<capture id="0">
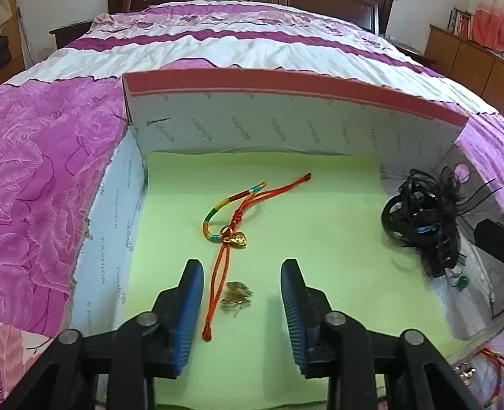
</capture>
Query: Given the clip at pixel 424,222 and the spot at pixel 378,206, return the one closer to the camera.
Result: the clip at pixel 424,222
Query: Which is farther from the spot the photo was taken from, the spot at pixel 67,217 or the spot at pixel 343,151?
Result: the spot at pixel 343,151
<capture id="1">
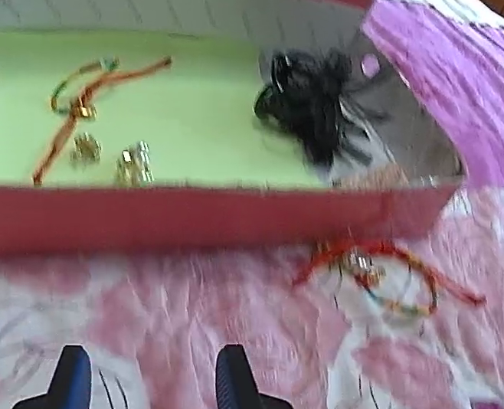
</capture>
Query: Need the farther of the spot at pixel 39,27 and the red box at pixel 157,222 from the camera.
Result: the spot at pixel 39,27
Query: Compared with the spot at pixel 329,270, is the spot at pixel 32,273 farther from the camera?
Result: no
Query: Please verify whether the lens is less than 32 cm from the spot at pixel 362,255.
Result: yes
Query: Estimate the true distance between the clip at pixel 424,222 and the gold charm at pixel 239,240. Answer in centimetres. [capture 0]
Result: 12.5 cm
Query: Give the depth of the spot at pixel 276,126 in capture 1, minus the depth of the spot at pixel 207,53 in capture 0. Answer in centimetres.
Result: -12.4 cm
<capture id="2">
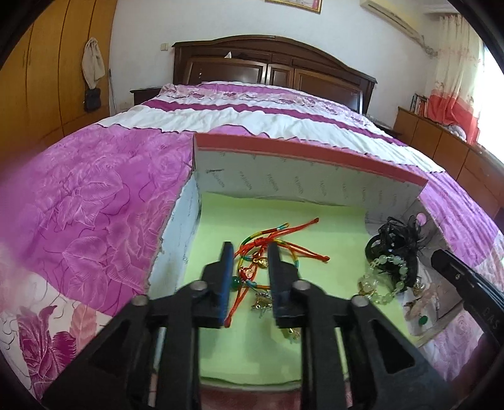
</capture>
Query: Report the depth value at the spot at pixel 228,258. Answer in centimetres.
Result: 10.2 cm
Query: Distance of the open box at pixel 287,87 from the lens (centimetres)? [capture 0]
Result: 15.4 cm
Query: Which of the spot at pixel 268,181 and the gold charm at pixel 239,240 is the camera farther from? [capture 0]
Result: the spot at pixel 268,181
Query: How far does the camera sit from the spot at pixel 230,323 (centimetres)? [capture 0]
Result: 12.7 cm
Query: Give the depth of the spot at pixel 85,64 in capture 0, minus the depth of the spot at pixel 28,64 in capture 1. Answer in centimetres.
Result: 16.1 cm
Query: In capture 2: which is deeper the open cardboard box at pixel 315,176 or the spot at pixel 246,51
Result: the spot at pixel 246,51
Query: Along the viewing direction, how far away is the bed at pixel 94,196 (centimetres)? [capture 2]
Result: 17.4 cm
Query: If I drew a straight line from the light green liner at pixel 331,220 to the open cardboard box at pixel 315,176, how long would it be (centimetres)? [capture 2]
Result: 6.1 cm
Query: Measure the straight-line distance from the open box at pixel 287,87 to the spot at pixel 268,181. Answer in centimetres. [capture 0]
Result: 7.2 cm
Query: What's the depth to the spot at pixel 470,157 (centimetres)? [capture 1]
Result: 36.1 cm
